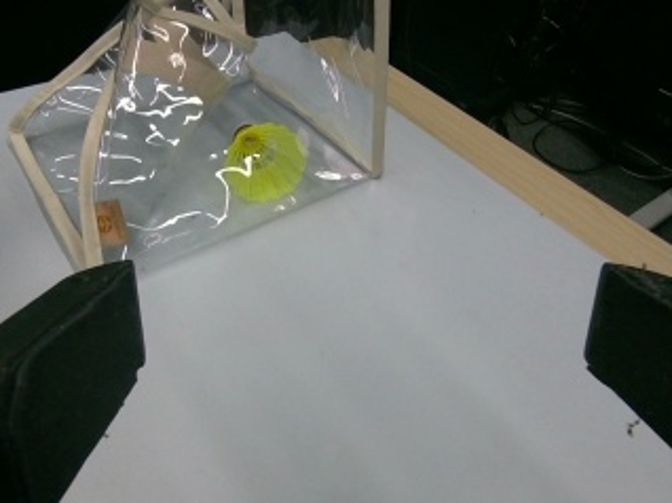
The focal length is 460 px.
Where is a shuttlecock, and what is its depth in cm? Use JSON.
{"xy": [267, 161], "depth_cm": 38.1}
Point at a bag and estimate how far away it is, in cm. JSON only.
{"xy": [163, 102], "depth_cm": 34.9}
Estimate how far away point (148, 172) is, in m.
0.381
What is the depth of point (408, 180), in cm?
41.1
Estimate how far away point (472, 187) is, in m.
0.412
